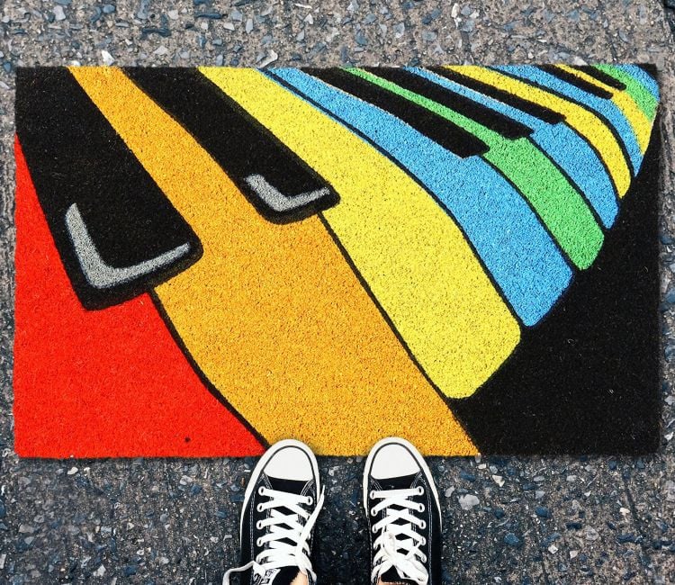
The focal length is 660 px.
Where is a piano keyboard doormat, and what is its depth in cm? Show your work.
Pixel: (334, 258)
Edge pixels: (19, 263), (653, 258)
Apparent span = sqrt((653 - 19)**2 + (263 - 258)**2) = 634 px
Actual span ~ 74.0 cm
Distance = focal length * actual span / apparent span = 660 * 74.0 / 634 = 77.0 cm
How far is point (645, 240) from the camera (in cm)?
77.7
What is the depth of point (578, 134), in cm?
79.0
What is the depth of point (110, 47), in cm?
79.2
